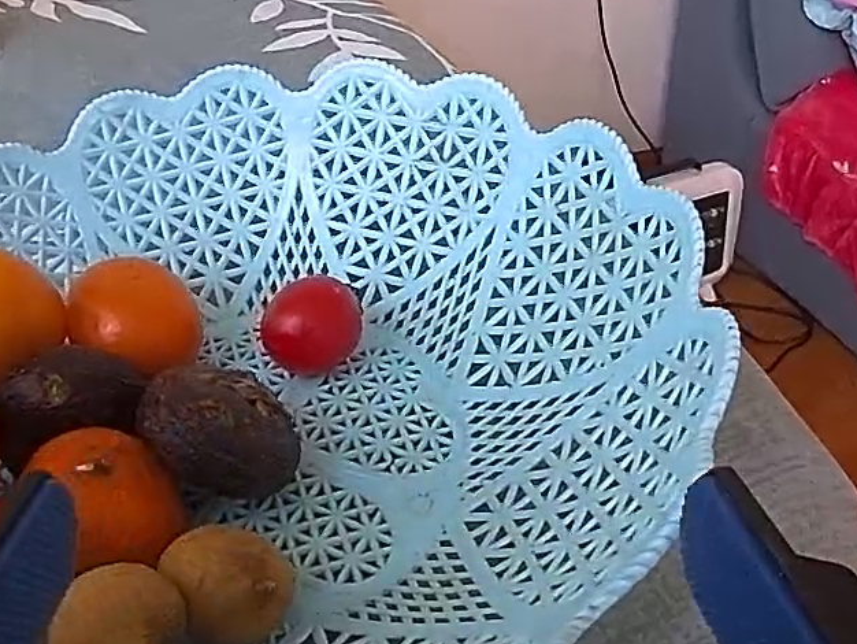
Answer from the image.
From the round brownish-green fruit located at 216,429 to the light blue lattice basket located at 505,454 it is 3 inches.
